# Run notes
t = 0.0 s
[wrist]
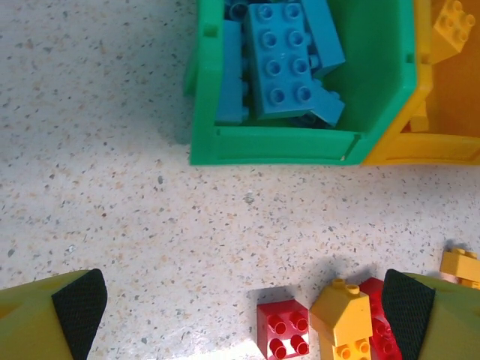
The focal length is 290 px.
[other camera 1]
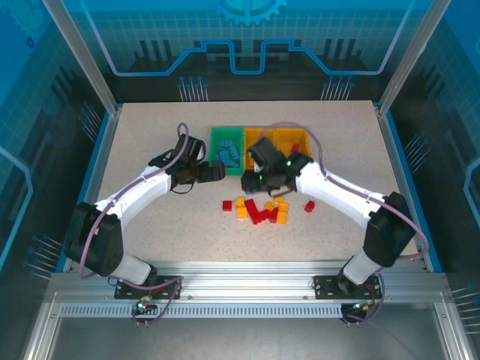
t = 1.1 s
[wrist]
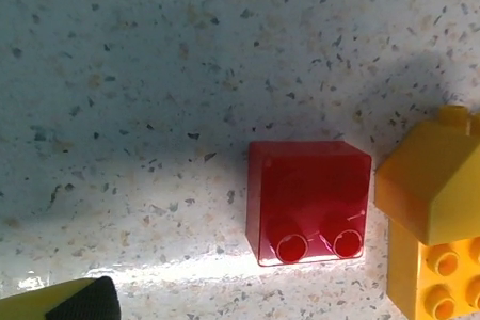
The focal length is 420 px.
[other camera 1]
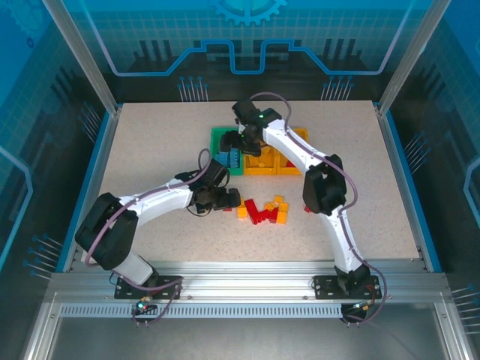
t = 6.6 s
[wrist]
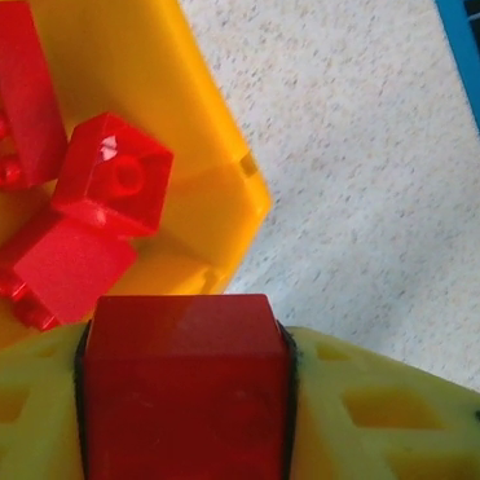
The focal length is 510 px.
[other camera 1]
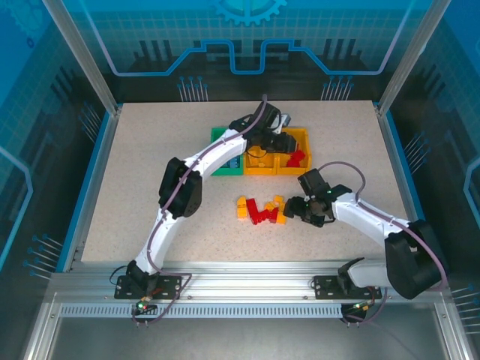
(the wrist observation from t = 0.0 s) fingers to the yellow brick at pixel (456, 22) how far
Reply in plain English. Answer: The yellow brick at pixel (456, 22) sits 0.263 m from the gripper's fingertips.
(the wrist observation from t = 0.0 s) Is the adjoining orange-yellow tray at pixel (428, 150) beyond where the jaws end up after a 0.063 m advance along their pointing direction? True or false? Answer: true
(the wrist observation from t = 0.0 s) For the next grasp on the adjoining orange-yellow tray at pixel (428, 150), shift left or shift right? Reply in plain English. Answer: Measured against the claw, the adjoining orange-yellow tray at pixel (428, 150) lies right.
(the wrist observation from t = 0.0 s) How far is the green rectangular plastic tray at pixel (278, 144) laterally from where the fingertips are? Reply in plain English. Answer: The lateral offset of the green rectangular plastic tray at pixel (278, 144) from the gripper fingertips is 0.020 m right.
